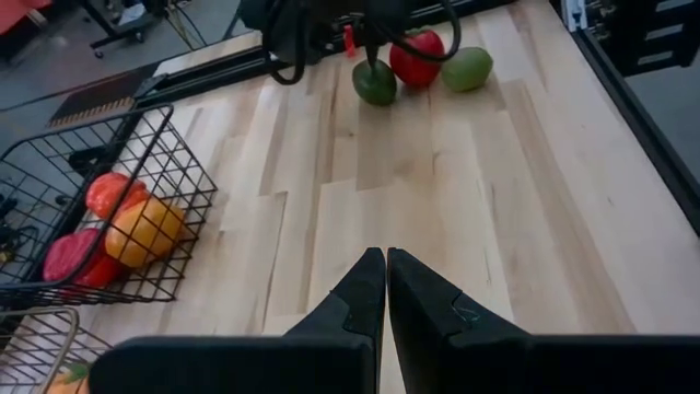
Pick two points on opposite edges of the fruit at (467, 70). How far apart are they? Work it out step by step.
Actual size ≈ 4.8 cm
Edge pixels: (455, 54), (480, 85)
Size in pixels = √((480 - 455)² + (85 - 54)²) = 40 px
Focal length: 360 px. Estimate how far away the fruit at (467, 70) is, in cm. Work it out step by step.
Depth = focal length × actual size / size in pixels = 360 × 4.8 / 40 = 43.2 cm
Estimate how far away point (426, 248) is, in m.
0.33
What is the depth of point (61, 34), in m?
4.48
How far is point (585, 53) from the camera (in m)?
0.41
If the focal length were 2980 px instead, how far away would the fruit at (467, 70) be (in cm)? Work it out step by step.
Depth = focal length × actual size / size in pixels = 2980 × 4.8 / 40 = 357.6 cm
